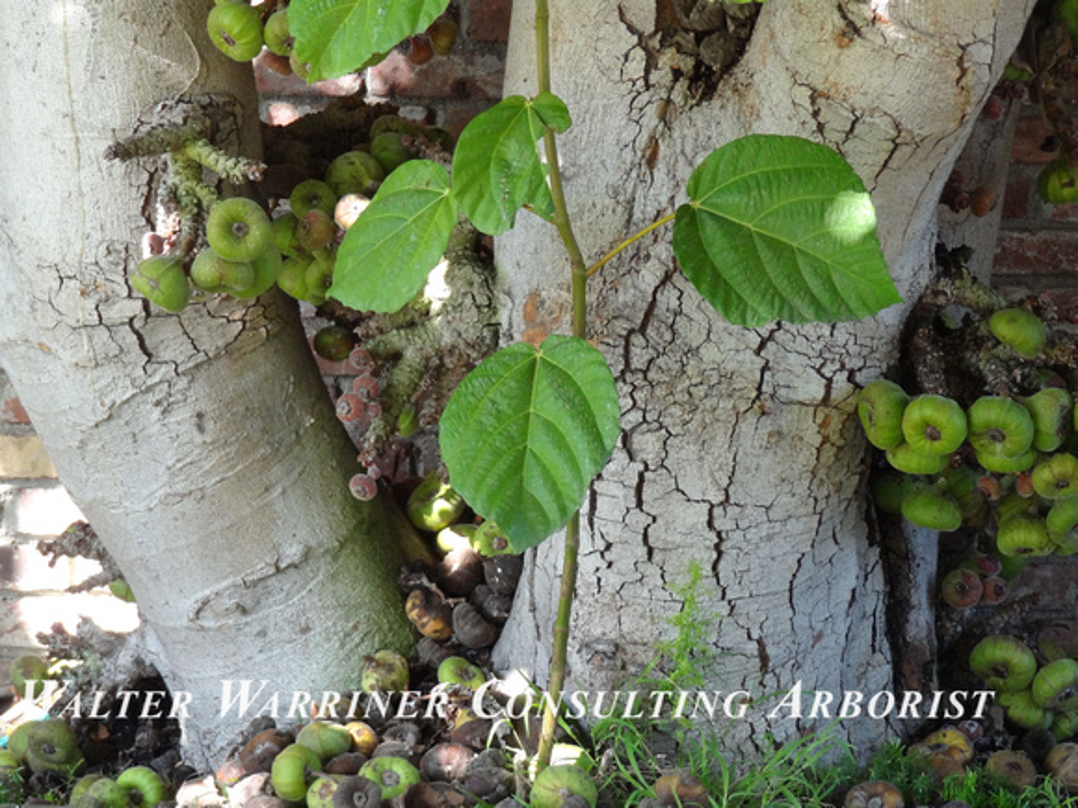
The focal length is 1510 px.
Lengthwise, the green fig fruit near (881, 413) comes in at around 0.2 ft.
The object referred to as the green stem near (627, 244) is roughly 0.3 ft long.
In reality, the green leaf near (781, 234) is 0.6 ft wide.
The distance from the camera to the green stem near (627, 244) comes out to 4.1 ft.
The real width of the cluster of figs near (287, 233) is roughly 1.0 ft.
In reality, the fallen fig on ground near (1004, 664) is 0.2 ft wide.
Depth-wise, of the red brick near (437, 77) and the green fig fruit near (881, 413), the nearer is the green fig fruit.
